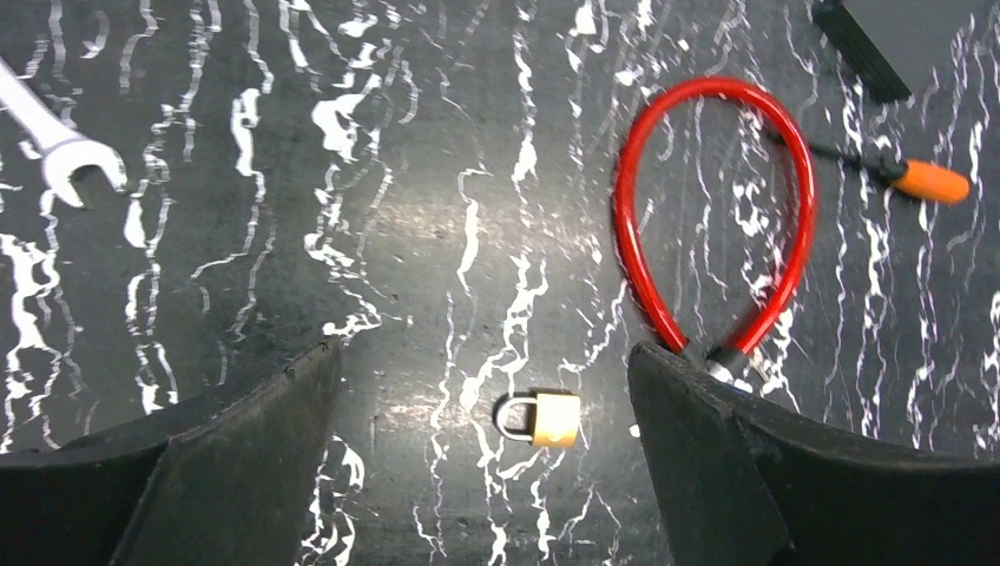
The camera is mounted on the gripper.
(1) From fingertips to the small brass padlock, what's the distance?
Solution: Estimated at 217 mm.
